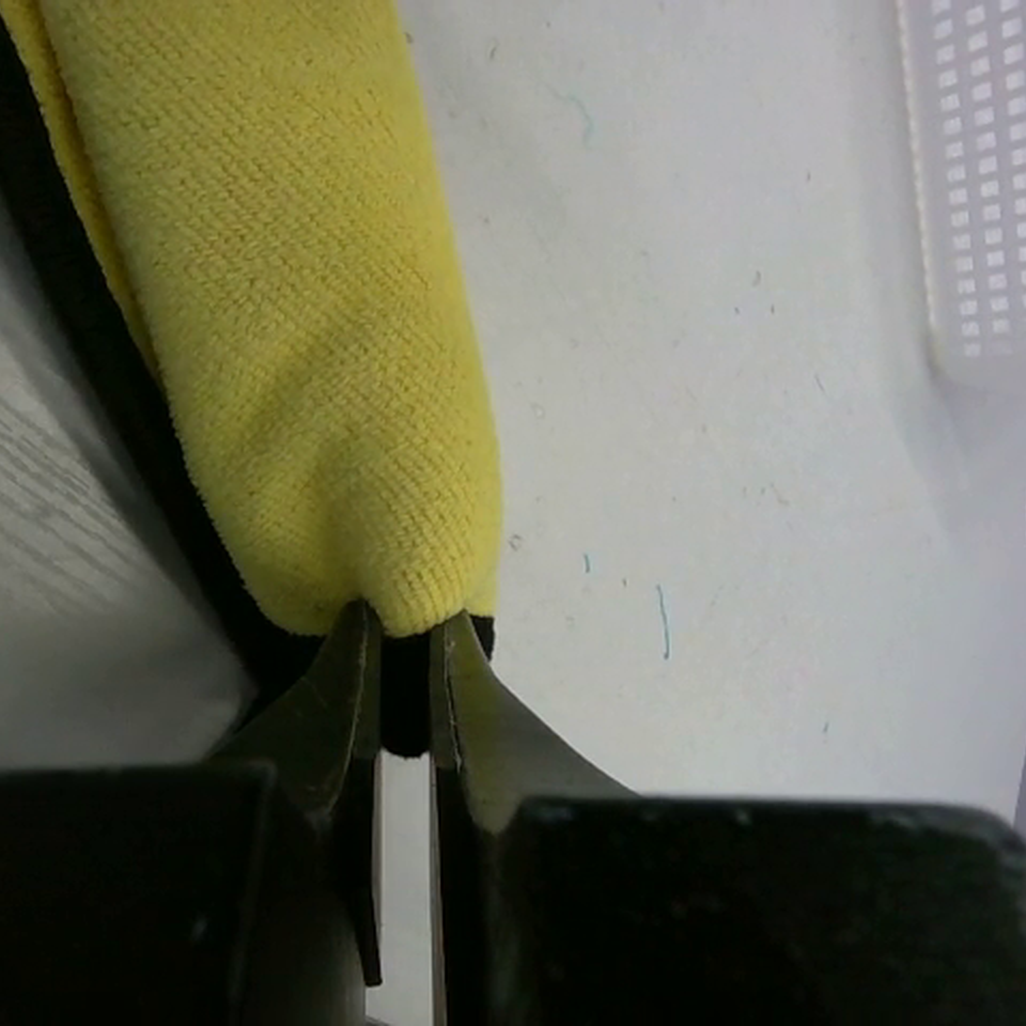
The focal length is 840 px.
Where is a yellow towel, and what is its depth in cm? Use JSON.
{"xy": [242, 140], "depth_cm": 12.8}
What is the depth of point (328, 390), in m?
0.132
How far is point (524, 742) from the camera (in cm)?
8.8
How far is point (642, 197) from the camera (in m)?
0.255
